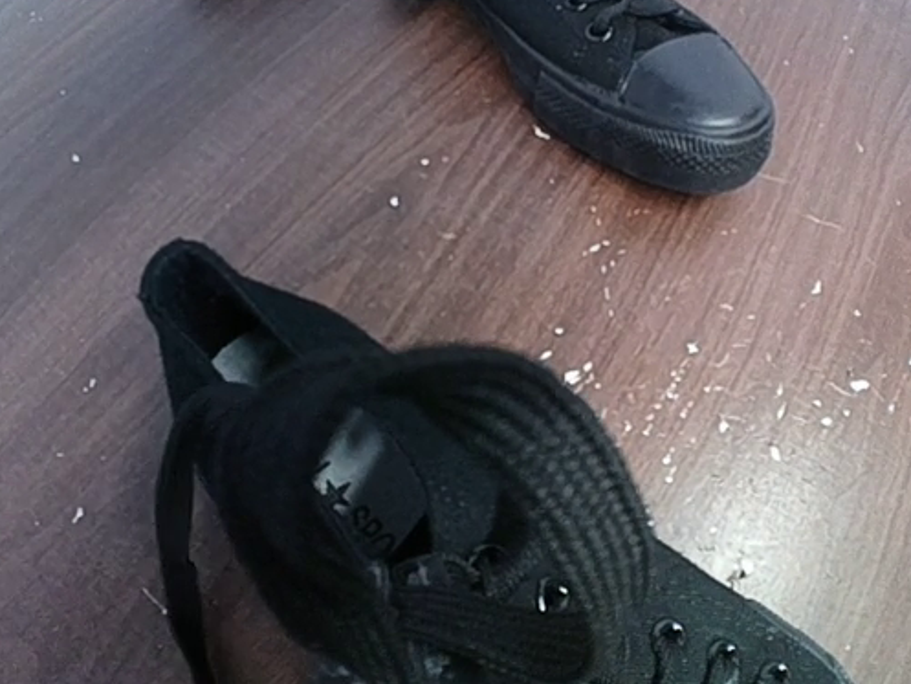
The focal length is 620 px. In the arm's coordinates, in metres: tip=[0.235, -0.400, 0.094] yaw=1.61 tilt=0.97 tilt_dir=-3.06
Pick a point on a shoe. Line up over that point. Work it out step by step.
Shoe: at (618, 68)
Spot straight below the gripper: (420, 597)
Gap right in the image ≈ 0.074 m
Gap up in the image ≈ 0.164 m
Image right, in the arm's axes = (cos(yaw), sin(yaw)) = (cos(1.61), sin(1.61)) = (-0.039, 0.999)
Image up, in the arm's axes = (-sin(yaw), cos(yaw)) = (-0.999, -0.039)
Move = gap right * image right + gap up * image up = 0.074 * (-0.039, 0.999) + 0.164 * (-0.999, -0.039) = (-0.167, 0.068) m
New position = tip + move = (0.235, -0.400) + (-0.167, 0.068) = (0.068, -0.332) m
Distance to move = sqrt((-0.167)^2 + 0.068^2) = 0.180 m
Lined up before the move (within 0.02 m)? 0.180 >= 0.02, so no
